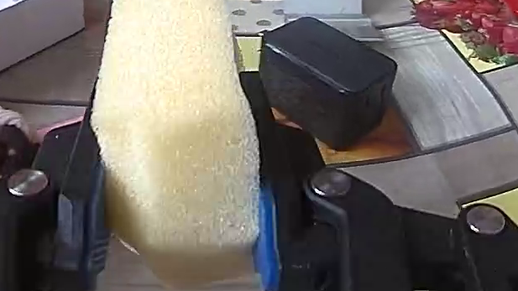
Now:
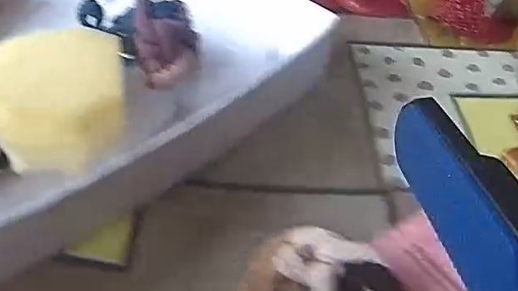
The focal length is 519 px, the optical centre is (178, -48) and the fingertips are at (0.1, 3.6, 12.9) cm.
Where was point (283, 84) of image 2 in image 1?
[26, 20]
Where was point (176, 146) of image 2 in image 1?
out of view
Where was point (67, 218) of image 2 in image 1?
out of view
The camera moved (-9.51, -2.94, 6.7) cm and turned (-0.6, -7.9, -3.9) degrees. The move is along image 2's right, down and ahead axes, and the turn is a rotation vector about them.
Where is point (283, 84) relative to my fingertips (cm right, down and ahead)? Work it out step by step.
In image 1: (26, 20)
Lens distortion: small
Corrected for the turn = (26, 20) rotated by (0.6, 7.9, 3.9) degrees = (97, 5)
Shift in x = 97 − 283 = -186 px
Pixels from centre = 97 − 178 = -81 px
Depth = (focal length × move right − pixels from centre × move ahead) ÷ shift = (519 × (-9.51) − (-81) × 6.7) ÷ (-186) = (-4935.69 − (-542.7)) ÷ (-186) = -4392.99 ÷ (-186) = 23.6 cm
Right of the camera ≈ 5.0 cm
Down from the camera ≈ 6.3 cm
Offset = (right, down, depth) − fingertips = (5.0, 6.3, 23.6) − (0.1, 3.6, 12.9) = (4.9, 2.7, 10.7) cm
Would the fingertips close on that exact spot? no
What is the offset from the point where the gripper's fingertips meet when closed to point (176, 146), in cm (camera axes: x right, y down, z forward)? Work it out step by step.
In image 1: out of view, so can't triangulate
Depth ≈ 18.4 cm
Right of the camera ≈ -0.1 cm
Down from the camera ≈ 7.2 cm
Offset = (right, down, depth) − fingertips = (-0.1, 7.2, 18.4) − (0.1, 3.6, 12.9) = (-0.2, 3.6, 5.5) cm
Would the fingertips close on that exact spot? no
